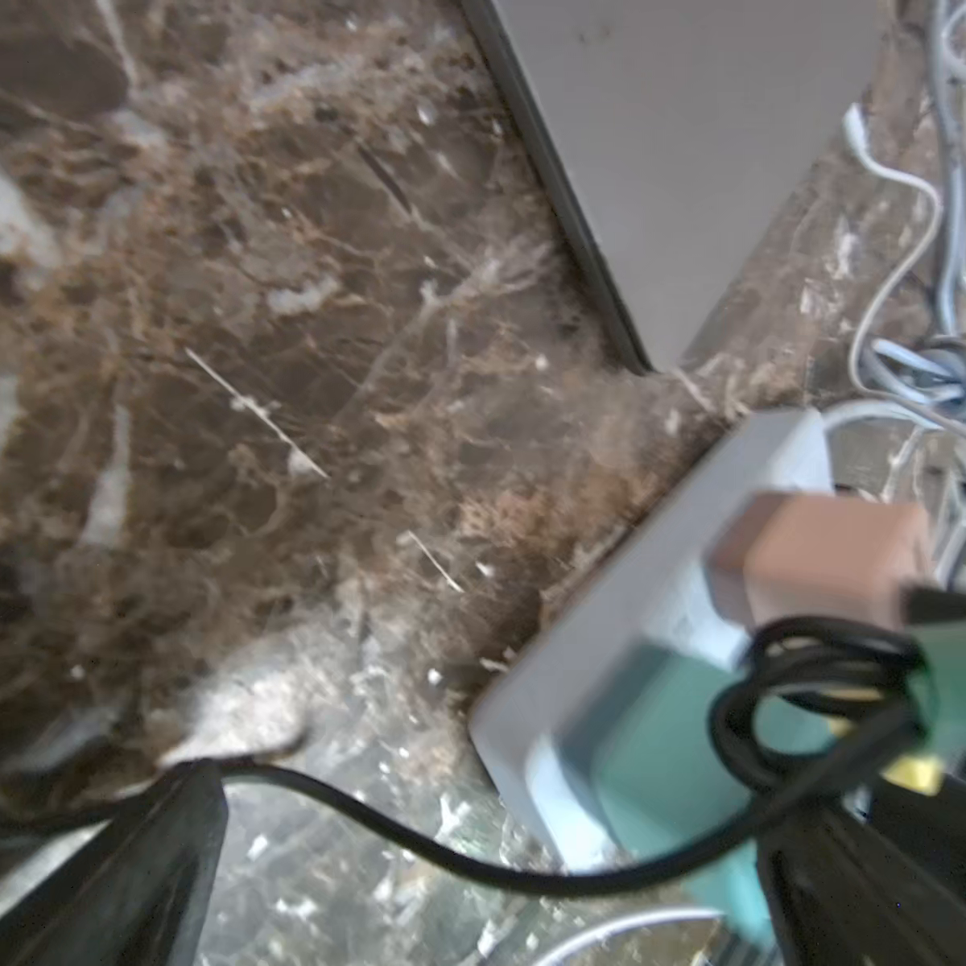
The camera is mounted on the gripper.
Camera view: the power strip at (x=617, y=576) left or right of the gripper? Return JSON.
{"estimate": "right"}
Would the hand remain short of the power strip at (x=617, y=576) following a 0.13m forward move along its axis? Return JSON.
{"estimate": false}
